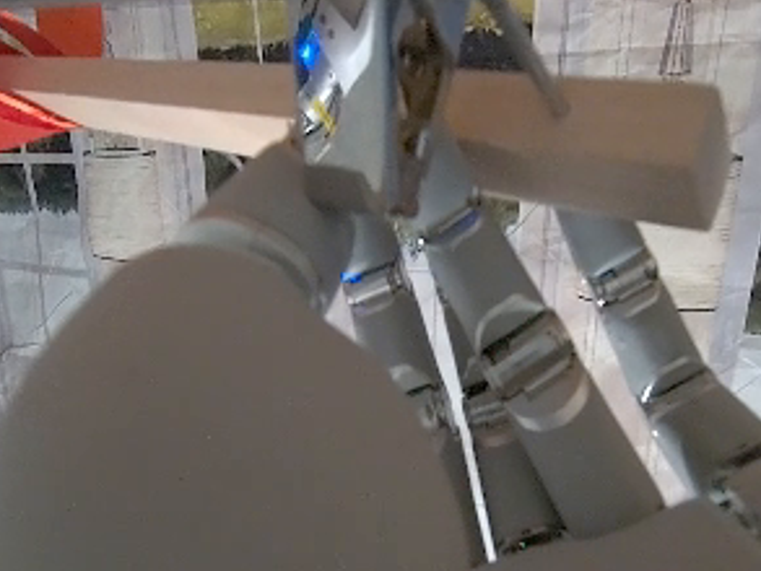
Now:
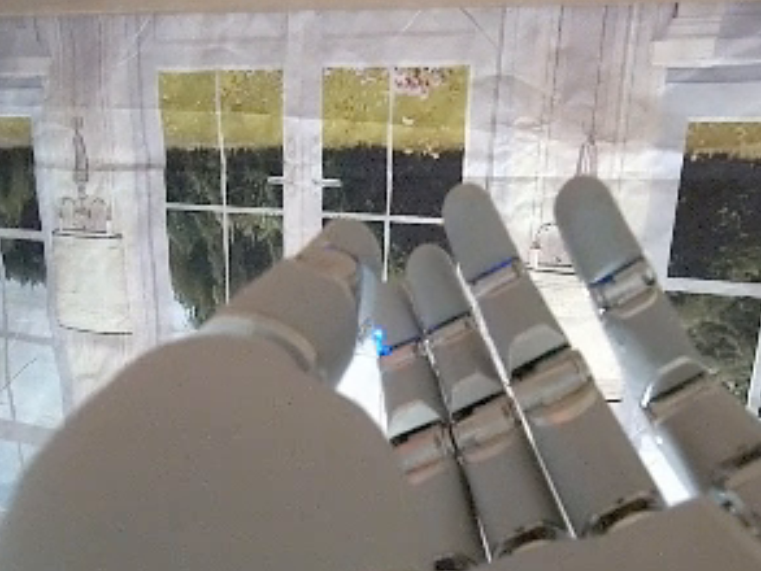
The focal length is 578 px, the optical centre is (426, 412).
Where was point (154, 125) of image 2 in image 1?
[186, 23]
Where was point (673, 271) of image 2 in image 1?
out of view
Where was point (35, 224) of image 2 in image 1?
[65, 146]
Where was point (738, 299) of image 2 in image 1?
out of view
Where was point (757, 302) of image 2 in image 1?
out of view
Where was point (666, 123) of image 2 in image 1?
out of view
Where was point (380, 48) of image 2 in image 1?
out of view
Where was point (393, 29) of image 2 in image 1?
out of view
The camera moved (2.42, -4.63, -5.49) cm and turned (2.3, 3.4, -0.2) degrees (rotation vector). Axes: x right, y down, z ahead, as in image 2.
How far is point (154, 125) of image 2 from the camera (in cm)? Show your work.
Match in image 1: (186, 23)
Lens distortion: small, but non-square pixels can throw off triangulation
Depth by eye ≈ 63.6 cm
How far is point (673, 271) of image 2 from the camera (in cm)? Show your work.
Match in image 1: out of view, so can't triangulate
Depth by eye ≈ 51.1 cm
